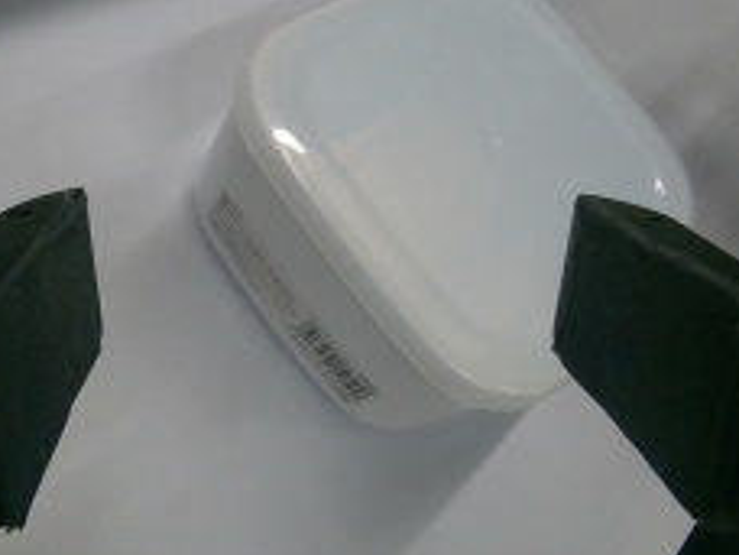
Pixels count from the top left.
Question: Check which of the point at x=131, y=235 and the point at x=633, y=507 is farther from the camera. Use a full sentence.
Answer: Comparing how far the point at x=131, y=235 and the point at x=633, y=507 are from the camera, the farther is the point at x=633, y=507.

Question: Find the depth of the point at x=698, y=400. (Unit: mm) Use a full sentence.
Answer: The picture puts the point at x=698, y=400 at a depth of 86 millimeters.

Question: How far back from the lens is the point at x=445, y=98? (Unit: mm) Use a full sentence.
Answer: Judging by eye, the point at x=445, y=98 is 191 millimeters from the camera.

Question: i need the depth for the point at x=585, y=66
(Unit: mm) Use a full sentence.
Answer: The point at x=585, y=66 appears at a camera distance of 227 millimeters.

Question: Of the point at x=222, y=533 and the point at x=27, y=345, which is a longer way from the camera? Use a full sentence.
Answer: Between the point at x=222, y=533 and the point at x=27, y=345, the one lying at greater depth is the point at x=222, y=533.

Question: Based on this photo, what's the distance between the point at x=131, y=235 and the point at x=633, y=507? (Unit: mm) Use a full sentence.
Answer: Measured in 3D, the distance from the point at x=131, y=235 to the point at x=633, y=507 is 193 millimeters.

